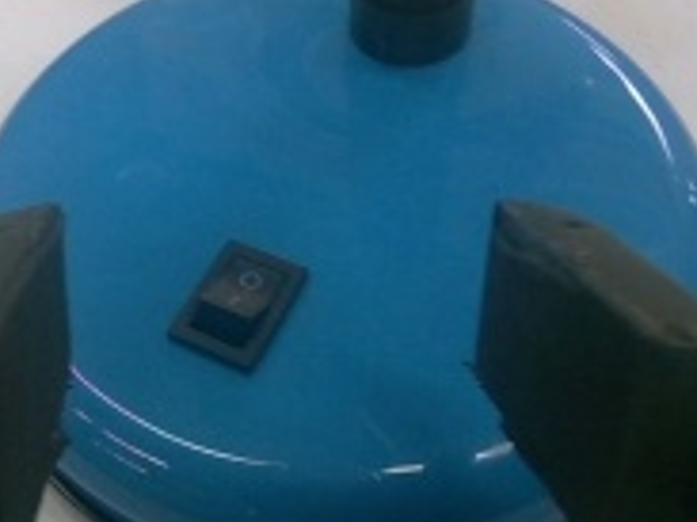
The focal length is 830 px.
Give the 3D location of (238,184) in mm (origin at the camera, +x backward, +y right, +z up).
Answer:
(-148, -20, 14)

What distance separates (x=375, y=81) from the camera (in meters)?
0.164

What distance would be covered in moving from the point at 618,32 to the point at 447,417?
12.6 cm

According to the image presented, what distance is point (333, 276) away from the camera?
13.8cm

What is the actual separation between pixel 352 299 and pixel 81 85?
7.3 cm

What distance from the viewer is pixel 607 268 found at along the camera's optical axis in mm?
87

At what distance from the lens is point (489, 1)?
17.9 cm

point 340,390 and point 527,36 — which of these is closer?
point 340,390

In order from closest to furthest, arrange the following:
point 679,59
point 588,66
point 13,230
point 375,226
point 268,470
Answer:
point 13,230, point 268,470, point 375,226, point 588,66, point 679,59

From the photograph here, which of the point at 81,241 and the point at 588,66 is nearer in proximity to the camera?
the point at 81,241

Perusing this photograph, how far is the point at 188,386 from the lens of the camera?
0.410ft

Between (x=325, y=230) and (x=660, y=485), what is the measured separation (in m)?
0.075

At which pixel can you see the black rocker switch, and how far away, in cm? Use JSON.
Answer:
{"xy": [238, 299], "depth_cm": 13.1}

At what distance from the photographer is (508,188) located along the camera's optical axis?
0.494ft

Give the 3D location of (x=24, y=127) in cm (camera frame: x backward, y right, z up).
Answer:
(-15.5, -6.4, 2.6)

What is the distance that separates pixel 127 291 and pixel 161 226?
0.014m

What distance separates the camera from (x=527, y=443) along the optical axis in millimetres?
94

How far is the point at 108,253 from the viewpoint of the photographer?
13.8 centimetres
